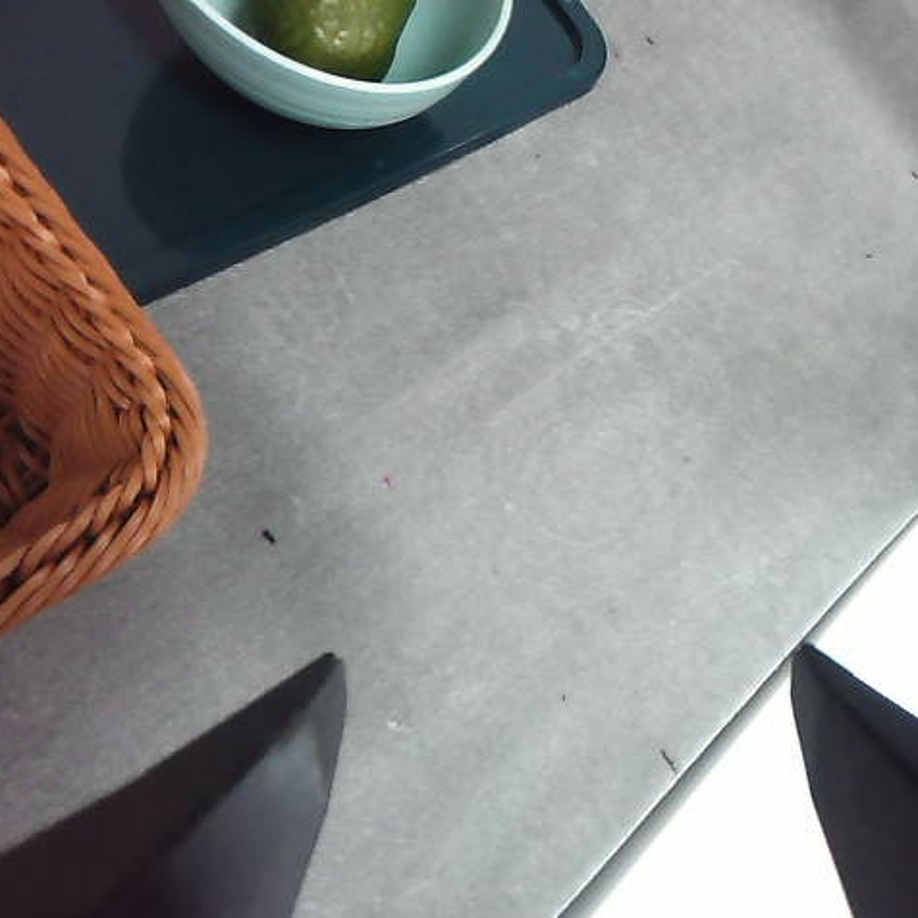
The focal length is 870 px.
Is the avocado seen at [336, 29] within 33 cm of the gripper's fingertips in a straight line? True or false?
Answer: True
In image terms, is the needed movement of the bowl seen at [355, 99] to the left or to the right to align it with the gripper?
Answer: Right
